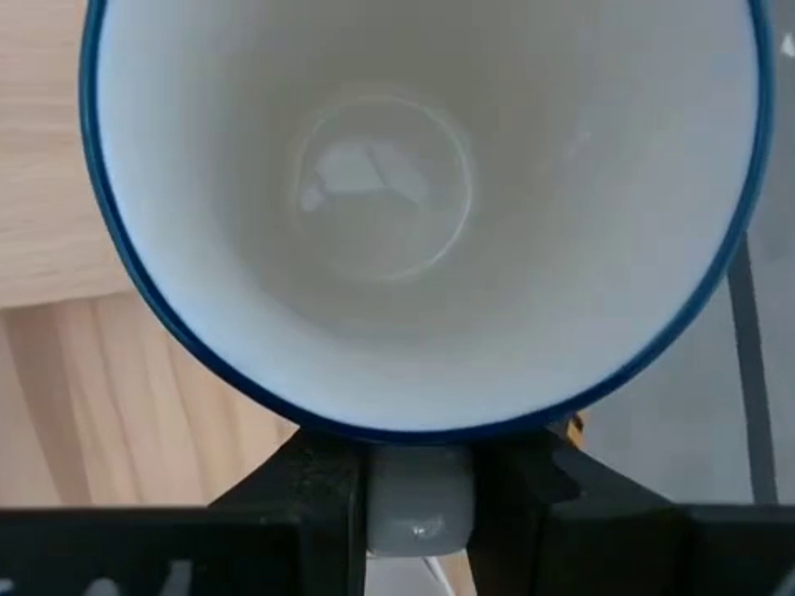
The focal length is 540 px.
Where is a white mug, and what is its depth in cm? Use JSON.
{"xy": [426, 187], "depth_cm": 13.5}
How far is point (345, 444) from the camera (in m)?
0.073
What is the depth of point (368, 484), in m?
0.083
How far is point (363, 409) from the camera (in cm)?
7.6
